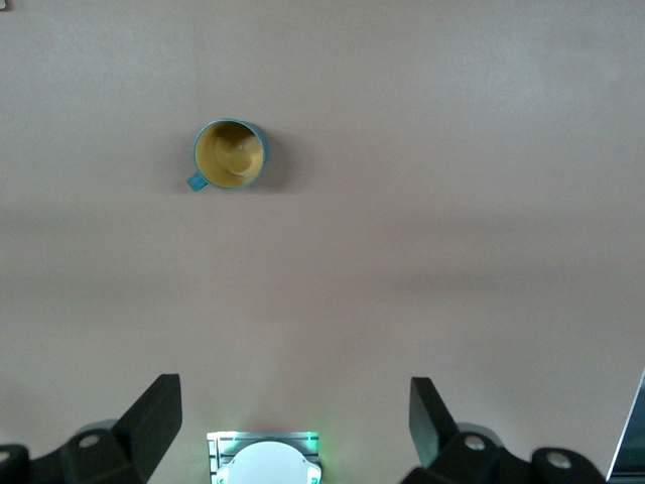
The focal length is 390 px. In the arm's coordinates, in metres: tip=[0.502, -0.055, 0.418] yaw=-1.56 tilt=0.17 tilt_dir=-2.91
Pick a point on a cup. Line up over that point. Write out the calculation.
Cup: pixel (232, 146)
Spot straight below the gripper: (303, 205)
Error right in the image ≈ -0.095 m
Error up in the image ≈ 0.084 m
Image right, in the arm's axes = (cos(yaw), sin(yaw)) = (cos(-1.56), sin(-1.56)) = (0.011, -1.000)
Image up, in the arm's axes = (-sin(yaw), cos(yaw)) = (1.000, 0.011)
Move = error right · image right + error up · image up = -0.095 · (0.011, -1.000) + 0.084 · (1.000, 0.011) = (0.083, 0.096) m
Target = tip + move = (0.502, -0.055) + (0.083, 0.096) = (0.585, 0.041) m
Length of the move = √(0.083² + 0.096²) = 0.127 m
Lined up already (within 0.02 m)? 0.127 ≥ 0.02, so no
